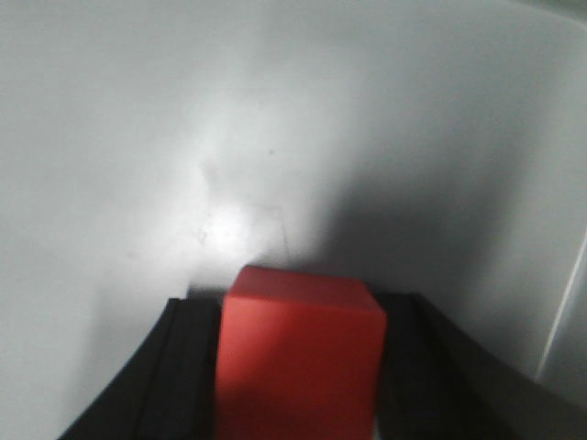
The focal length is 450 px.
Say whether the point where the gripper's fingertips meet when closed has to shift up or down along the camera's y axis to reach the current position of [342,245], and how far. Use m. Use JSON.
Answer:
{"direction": "up", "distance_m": 0.018}

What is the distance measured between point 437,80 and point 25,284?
141mm

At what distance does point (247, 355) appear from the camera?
0.10 metres

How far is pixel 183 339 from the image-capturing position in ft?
0.32

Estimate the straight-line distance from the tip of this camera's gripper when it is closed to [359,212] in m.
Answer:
0.04

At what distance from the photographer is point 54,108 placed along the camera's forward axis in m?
0.14

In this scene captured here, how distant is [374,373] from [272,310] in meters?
0.03

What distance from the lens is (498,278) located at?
127 mm

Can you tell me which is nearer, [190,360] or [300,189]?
[190,360]

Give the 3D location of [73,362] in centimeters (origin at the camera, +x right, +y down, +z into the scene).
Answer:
(-6.9, 5.0, 14.4)

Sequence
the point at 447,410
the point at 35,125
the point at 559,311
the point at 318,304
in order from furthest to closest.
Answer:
the point at 35,125
the point at 559,311
the point at 318,304
the point at 447,410

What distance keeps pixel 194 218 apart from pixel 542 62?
107 mm

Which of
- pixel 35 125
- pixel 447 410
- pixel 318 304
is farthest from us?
pixel 35 125

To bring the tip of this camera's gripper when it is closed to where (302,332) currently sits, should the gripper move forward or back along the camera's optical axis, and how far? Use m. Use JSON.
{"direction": "back", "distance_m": 0.024}

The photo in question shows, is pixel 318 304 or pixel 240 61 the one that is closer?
pixel 318 304

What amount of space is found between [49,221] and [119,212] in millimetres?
24

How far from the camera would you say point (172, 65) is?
137 mm

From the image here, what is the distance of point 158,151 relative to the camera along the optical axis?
0.14 meters

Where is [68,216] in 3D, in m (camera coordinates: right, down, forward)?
(-0.071, 0.004, 0.144)

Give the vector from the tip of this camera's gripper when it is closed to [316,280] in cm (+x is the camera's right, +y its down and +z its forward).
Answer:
(0.6, -1.0, 0.1)

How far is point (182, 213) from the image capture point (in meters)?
0.14

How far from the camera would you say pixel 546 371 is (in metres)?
0.12

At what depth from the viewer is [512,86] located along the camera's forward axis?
125 mm

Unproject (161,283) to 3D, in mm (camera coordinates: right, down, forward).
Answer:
(-40, 24, 139)

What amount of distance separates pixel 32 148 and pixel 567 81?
6.26 inches

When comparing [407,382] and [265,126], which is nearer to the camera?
[407,382]

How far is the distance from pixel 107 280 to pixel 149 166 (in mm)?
38
